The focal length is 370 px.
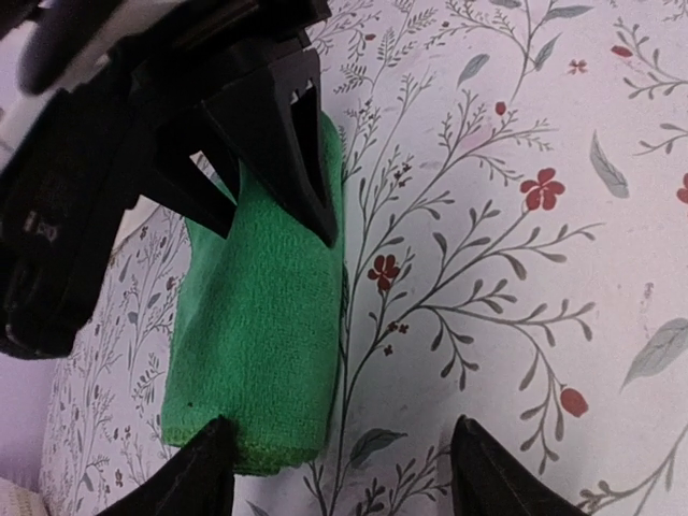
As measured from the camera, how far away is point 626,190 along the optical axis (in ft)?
0.341

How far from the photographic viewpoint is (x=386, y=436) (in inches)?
4.97

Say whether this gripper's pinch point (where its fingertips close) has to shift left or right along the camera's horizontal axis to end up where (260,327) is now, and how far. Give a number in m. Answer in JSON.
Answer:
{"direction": "left", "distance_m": 0.025}

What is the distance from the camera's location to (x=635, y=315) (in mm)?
90

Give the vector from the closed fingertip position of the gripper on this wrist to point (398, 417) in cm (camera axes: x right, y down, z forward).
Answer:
(2.1, 1.0, 3.3)

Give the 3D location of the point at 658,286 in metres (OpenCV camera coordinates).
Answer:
(0.103, 0.011, 0.088)

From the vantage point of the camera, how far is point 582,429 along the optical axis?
8.8cm

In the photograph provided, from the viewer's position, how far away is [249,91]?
9.3 cm

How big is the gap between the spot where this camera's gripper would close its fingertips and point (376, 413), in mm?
42

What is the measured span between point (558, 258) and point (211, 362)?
121 millimetres

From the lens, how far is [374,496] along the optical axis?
118mm

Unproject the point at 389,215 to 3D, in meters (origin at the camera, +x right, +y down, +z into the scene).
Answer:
(0.022, -0.017, 0.164)

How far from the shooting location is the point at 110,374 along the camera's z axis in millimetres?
284

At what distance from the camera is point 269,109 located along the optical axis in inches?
3.86

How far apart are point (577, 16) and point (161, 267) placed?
1.114ft

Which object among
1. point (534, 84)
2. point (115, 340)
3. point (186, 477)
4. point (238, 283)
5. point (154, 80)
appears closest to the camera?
point (186, 477)

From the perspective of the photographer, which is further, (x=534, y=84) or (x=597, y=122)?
(x=534, y=84)

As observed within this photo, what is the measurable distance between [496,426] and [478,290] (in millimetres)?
49

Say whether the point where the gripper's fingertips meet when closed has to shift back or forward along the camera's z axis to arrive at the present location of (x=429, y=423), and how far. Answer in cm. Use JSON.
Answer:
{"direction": "forward", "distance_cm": 2.5}

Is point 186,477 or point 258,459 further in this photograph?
point 258,459

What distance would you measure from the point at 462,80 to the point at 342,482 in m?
0.195

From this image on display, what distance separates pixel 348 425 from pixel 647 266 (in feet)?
0.414

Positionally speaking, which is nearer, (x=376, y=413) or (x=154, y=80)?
(x=154, y=80)

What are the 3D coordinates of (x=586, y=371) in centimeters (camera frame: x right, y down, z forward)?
(7.8, 3.8, 9.5)

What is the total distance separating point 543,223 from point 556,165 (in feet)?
0.085

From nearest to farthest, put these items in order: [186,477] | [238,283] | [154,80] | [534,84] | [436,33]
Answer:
1. [186,477]
2. [154,80]
3. [238,283]
4. [534,84]
5. [436,33]

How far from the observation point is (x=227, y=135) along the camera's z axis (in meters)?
0.102
